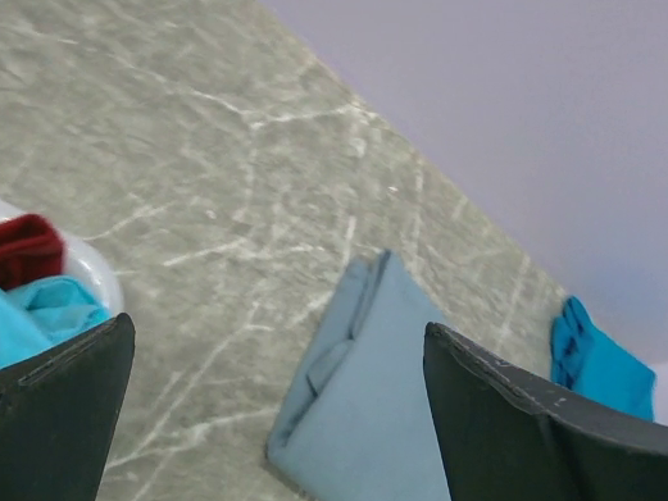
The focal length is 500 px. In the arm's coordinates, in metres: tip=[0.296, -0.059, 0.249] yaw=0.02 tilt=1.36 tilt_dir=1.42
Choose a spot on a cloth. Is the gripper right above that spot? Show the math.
Cloth: at (354, 441)
Going straight down, the gripper lands at: (62, 414)
Error right in the picture ≈ 0.232 m
Error up in the picture ≈ -0.002 m
Picture right, in the arm's axes = (cos(yaw), sin(yaw)) = (cos(0.02), sin(0.02)) = (1.000, 0.020)
Picture up, in the arm's axes = (-sin(yaw), cos(yaw)) = (-0.020, 1.000)
Move = error right * picture right + error up * picture up = 0.232 * (1.000, 0.020) + (-0.002) * (-0.020, 1.000) = (0.232, 0.003) m
New position = tip + move = (0.296, -0.059) + (0.232, 0.003) = (0.528, -0.056) m
Length of the move = sqrt(0.232^2 + 0.003^2) = 0.232 m
Lined up (within 0.02 m)? 0.232 >= 0.02, so no
